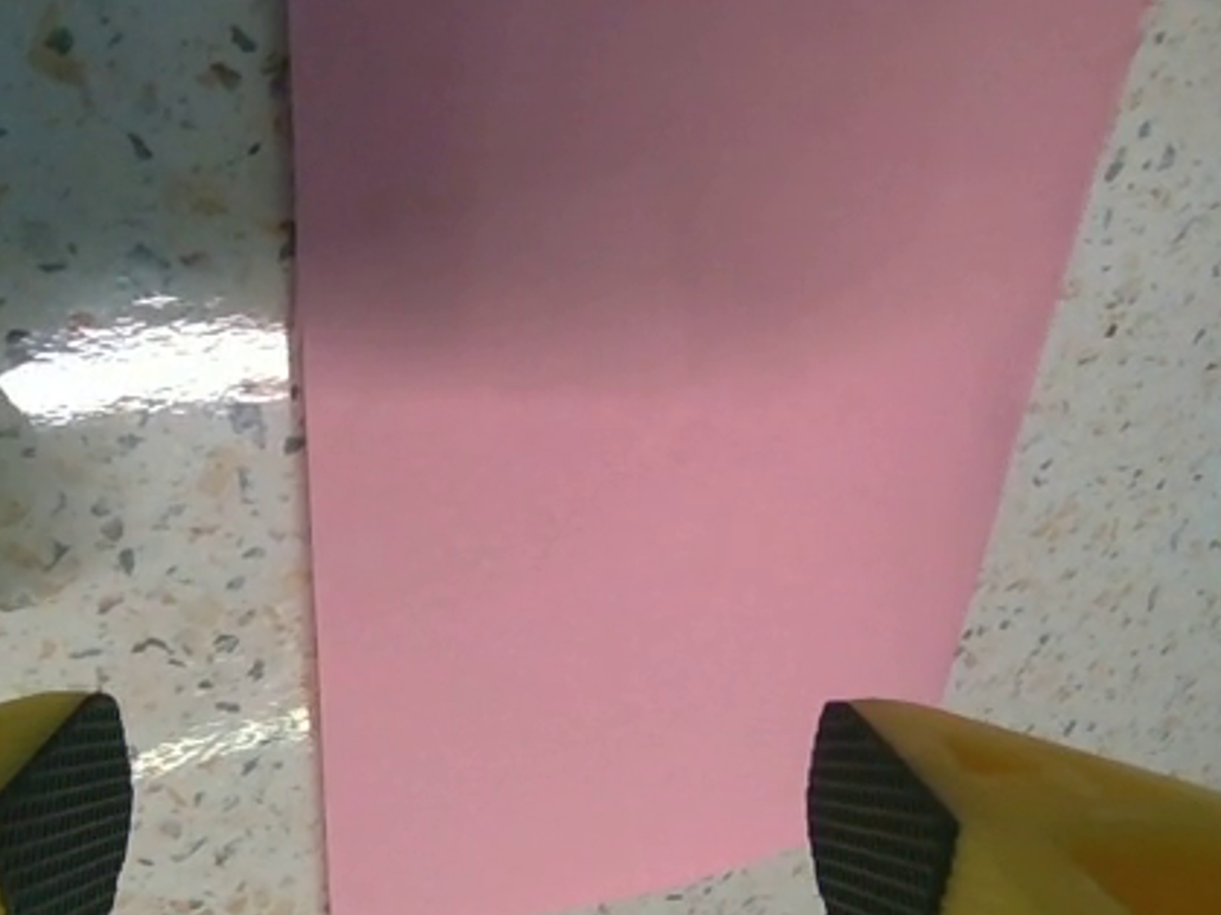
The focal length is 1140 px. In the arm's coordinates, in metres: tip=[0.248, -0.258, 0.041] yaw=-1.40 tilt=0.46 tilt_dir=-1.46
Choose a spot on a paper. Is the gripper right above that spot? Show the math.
Paper: at (686, 220)
Going straight down, the gripper lands at: (335, 537)
Offset right in the picture: about 0.040 m
Offset up in the picture: about 0.029 m
Picture right, in the arm's axes = (cos(yaw), sin(yaw)) = (cos(-1.40), sin(-1.40)) = (0.170, -0.985)
Picture up, in the arm's axes = (-sin(yaw), cos(yaw)) = (0.985, 0.170)
Move = offset right * picture right + offset up * picture up = 0.040 * (0.170, -0.985) + 0.029 * (0.985, 0.170) = (0.035, -0.034) m
Goal = tip + move = (0.248, -0.258) + (0.035, -0.034) = (0.283, -0.292) m
Distance to move = sqrt(0.035^2 + (-0.034)^2) = 0.049 m
Lined up (within 0.02 m)? 0.049 >= 0.02, so no
